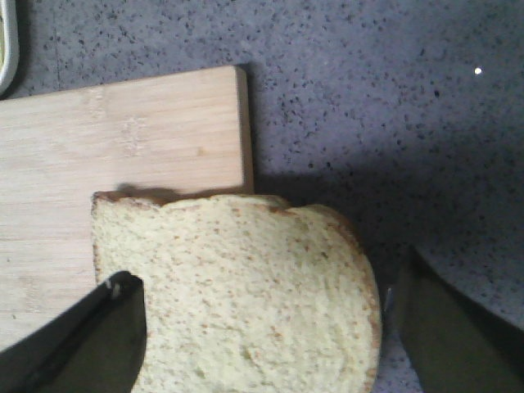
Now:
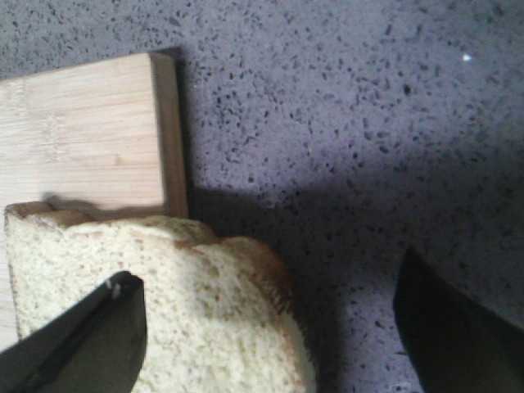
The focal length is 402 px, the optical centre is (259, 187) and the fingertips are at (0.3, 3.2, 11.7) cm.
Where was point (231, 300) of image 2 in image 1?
[319, 248]
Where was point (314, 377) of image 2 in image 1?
[380, 305]
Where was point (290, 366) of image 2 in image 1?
[368, 294]
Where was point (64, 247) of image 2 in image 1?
[158, 222]
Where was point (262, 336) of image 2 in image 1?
[345, 274]
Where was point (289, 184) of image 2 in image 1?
[344, 167]
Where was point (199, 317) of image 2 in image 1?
[289, 265]
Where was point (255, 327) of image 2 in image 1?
[339, 267]
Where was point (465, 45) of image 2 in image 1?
[477, 63]
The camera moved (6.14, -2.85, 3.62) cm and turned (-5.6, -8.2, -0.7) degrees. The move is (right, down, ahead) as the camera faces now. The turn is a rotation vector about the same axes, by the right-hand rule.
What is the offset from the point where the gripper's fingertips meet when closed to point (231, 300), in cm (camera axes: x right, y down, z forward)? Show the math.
In image 1: (319, 248)
Lens distortion: small
Corrected for the turn = (319, 248) rotated by (5.6, 8.2, 0.7) degrees = (378, 211)
Shift in x = 378 − 231 = 147 px
Pixels from centre = 378 − 259 = 119 px
Depth = (focal length × move right − pixels from centre × move ahead) ÷ shift = (402 × 6.14 − 119 × 3.62) ÷ 147 = (2468.28 − 430.78) ÷ 147 = 2037.5 ÷ 147 = 13.9 cm
Right of the camera = (x − centre x) × depth ÷ focal length = (231 − 259) × 13.9 ÷ 402 = -1.0 cm
Down from the camera = (y − centre y) × depth ÷ focal length = (300 − 187) × 13.9 ÷ 402 = 3.9 cm
Offset = (right, down, depth) − fingertips = (-1.0, 3.9, 13.9) − (0.3, 3.2, 11.7) = (-1.3, 0.7, 2.2) cm
Would closing now pinch that exact spot? no
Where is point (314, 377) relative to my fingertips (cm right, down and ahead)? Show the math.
In image 1: (380, 305)
Lens distortion: small
Corrected for the turn = (380, 305) rotated by (5.6, 8.2, 0.7) degrees = (441, 270)
Shift in x = 441 − 314 = 127 px
Pixels from centre = 441 − 259 = 182 px
Depth = (focal length × move right − pixels from centre × move ahead) ÷ shift = (402 × 6.14 − 182 × 3.62) ÷ 127 = (2468.28 − 658.84) ÷ 127 = 1809.44 ÷ 127 = 14.2 cm
Right of the camera = (x − centre x) × depth ÷ focal length = (314 − 259) × 14.2 ÷ 402 = 1.9 cm
Down from the camera = (y − centre y) × depth ÷ focal length = (377 − 187) × 14.2 ÷ 402 = 6.7 cm
Offset = (right, down, depth) − fingertips = (1.9, 6.7, 14.2) − (0.3, 3.2, 11.7) = (1.6, 3.5, 2.5) cm
Would closing now pinch that exact spot? no
